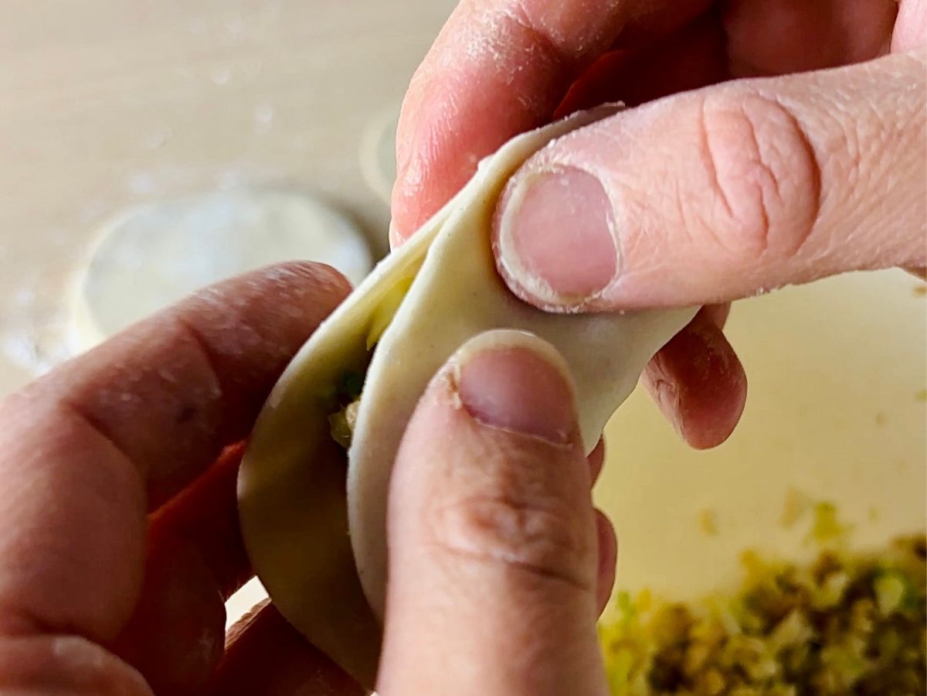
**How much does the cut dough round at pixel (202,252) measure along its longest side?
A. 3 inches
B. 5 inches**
A. 3 inches

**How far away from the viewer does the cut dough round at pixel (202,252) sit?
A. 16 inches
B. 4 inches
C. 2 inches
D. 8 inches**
A. 16 inches

